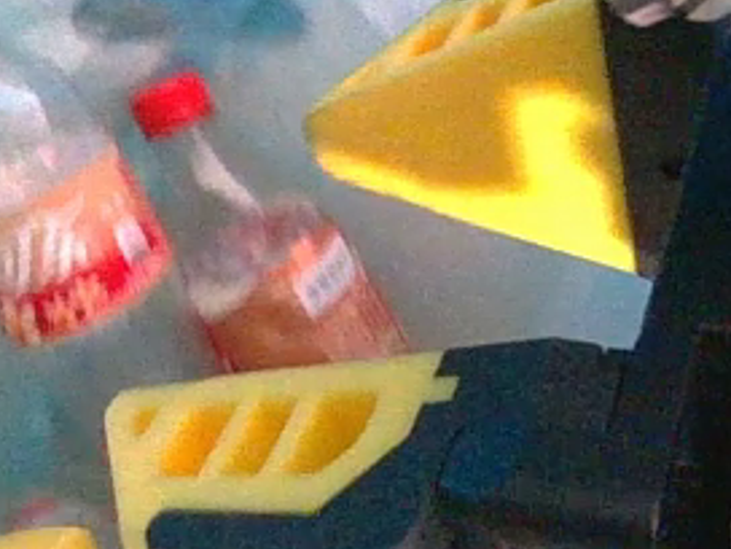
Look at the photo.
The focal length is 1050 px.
How far is it from pixel x=192, y=4 over to pixel x=283, y=491?
1) 23 cm
2) 33 cm
2
Is pixel x=192, y=4 further back in the scene than pixel x=632, y=230?
1) Yes
2) No
1
What's the camera depth reading for pixel x=55, y=383?
1) 82 cm
2) 55 cm
3) 25 cm
4) 37 cm
4
